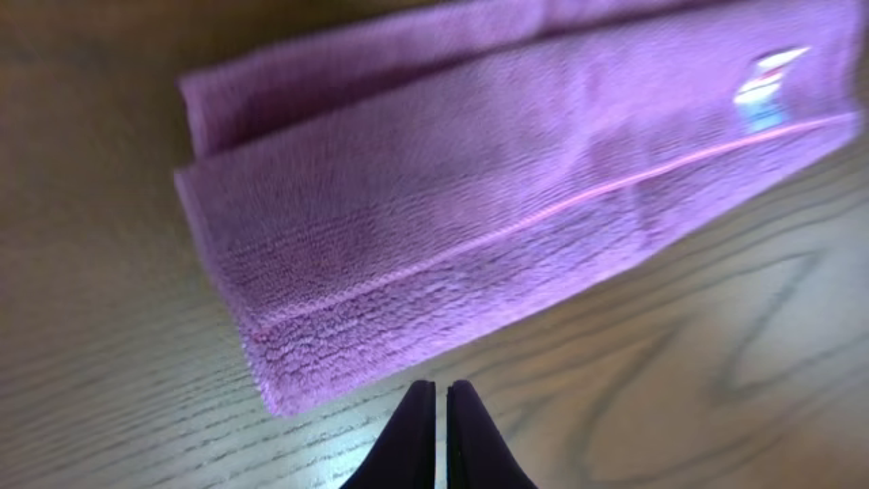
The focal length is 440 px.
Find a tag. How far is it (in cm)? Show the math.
Position in the image: (758, 95)
Opposite edges: (754, 131), (778, 52)
Span in the image = sqrt((778 - 754)^2 + (131 - 52)^2) = 83 px
Real span: about 3.6 cm
Distance from the camera = focal length * real span / span in the image = 440 * 3.6 / 83 = 19.1 cm
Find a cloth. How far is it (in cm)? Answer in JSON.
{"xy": [463, 154], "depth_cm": 15.2}
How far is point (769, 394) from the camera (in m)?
0.242
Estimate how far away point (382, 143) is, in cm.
14.7
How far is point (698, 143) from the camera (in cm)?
19.6
